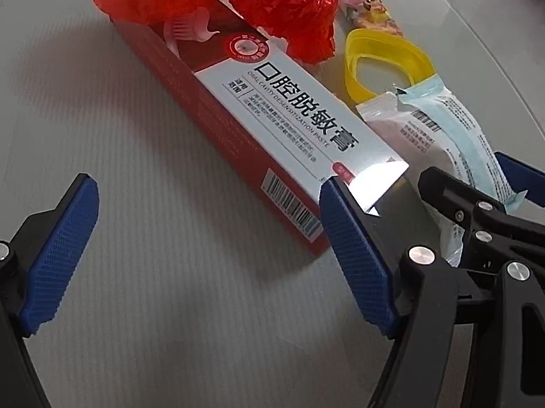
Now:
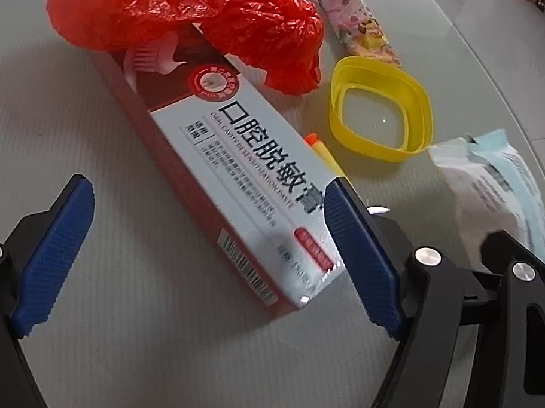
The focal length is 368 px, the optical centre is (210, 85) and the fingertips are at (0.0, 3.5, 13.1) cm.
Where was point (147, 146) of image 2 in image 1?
[185, 107]
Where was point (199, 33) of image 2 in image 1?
[227, 7]
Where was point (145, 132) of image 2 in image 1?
[185, 94]
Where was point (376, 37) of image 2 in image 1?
[380, 13]
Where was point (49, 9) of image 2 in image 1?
out of view
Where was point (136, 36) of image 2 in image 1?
[175, 9]
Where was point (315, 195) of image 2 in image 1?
[346, 136]
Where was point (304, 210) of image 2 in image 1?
[338, 148]
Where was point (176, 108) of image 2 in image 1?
[216, 68]
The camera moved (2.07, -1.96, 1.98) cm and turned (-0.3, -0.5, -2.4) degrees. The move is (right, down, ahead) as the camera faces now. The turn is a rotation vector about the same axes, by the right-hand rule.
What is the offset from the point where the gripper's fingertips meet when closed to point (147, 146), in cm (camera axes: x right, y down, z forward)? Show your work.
Match in image 1: (185, 107)
Lens distortion: small
With the camera's turn undone = (185, 107) rotated by (0.3, 0.5, 2.4) degrees = (187, 104)
Disparity in y = 104 - 146 = -42 px
Pixels from centre = 104 - 85 = 19 px
Depth = (focal length * move down - pixels from centre * move ahead) / disparity = (368 * (-1.96) - 19 * 1.98) / (-42) = (-721.28 - 37.62) / (-42) = -758.9 / (-42) = 18.1 cm
Right of the camera = (x - centre x) * depth / focal length = (147 - 210) * 18.1 / 368 = -3.1 cm
Down from the camera = (y - centre y) * depth / focal length = (146 - 85) * 18.1 / 368 = 3.0 cm
From the fingertips = (right, down, depth) - fingertips = (-3.1, 3.0, 18.1) - (0.0, 3.5, 13.1) = (-3.1, -0.5, 5.0) cm
Between the fingers? no
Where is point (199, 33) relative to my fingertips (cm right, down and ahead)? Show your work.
Match in image 1: (227, 7)
Lens distortion: small
With the camera's turn undone = (227, 7) rotated by (0.3, 0.5, 2.4) degrees = (234, 6)
Disparity in x = 234 - 199 = 35 px
Pixels from centre = 234 - 210 = 24 px
Depth = (focal length * move right - pixels from centre * move ahead) / disparity = (368 * 2.07 - 24 * 1.98) / 35 = (761.76 - 47.52) / 35 = 714.24 / 35 = 20.4 cm
Right of the camera = (x - centre x) * depth / focal length = (199 - 210) * 20.4 / 368 = -0.6 cm
Down from the camera = (y - centre y) * depth / focal length = (33 - 85) * 20.4 / 368 = -2.9 cm
From the fingertips = (right, down, depth) - fingertips = (-0.6, -2.9, 20.4) - (0.0, 3.5, 13.1) = (-0.6, -6.4, 7.3) cm
Between the fingers? no
